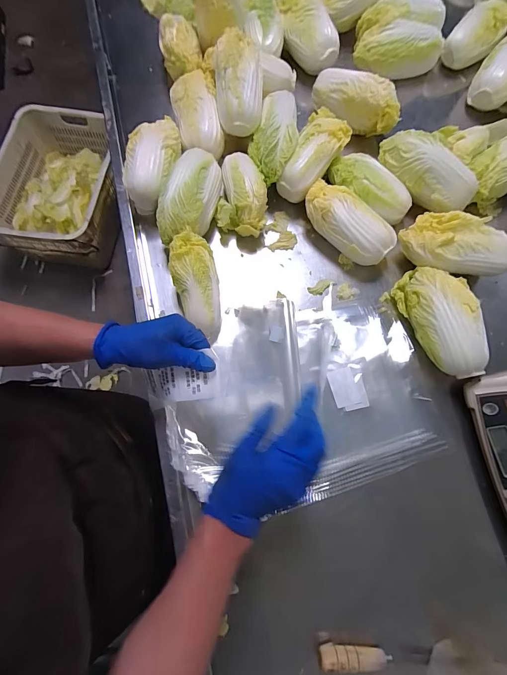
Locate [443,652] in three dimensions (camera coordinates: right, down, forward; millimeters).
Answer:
(261, 434, 439)

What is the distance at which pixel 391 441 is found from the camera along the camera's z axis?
0.514 m

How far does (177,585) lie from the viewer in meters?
0.291

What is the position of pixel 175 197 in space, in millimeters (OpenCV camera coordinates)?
(-131, -235, 533)

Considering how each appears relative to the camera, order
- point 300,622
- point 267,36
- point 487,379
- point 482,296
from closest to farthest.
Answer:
point 300,622
point 487,379
point 482,296
point 267,36

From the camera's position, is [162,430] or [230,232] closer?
[162,430]

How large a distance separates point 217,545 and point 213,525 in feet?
0.059

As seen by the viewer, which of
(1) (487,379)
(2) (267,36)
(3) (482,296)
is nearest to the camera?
(1) (487,379)

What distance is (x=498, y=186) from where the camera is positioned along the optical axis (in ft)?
1.978

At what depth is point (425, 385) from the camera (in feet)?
1.782

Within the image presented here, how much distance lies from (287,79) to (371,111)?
0.626 feet

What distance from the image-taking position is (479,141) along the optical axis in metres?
0.632

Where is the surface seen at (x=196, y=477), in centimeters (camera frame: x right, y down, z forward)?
(-8.6, 21.1, 48.1)

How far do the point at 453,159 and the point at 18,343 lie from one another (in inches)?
29.24

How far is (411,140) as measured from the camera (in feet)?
1.915

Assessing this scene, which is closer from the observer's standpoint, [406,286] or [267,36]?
[406,286]

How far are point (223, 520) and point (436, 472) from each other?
1.217 feet

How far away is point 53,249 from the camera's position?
130.2 centimetres

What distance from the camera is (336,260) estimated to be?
0.614 m

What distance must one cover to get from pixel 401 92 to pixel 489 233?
508mm

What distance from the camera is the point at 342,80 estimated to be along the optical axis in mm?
643

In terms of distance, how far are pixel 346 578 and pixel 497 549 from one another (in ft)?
0.794

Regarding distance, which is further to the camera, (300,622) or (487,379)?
(487,379)
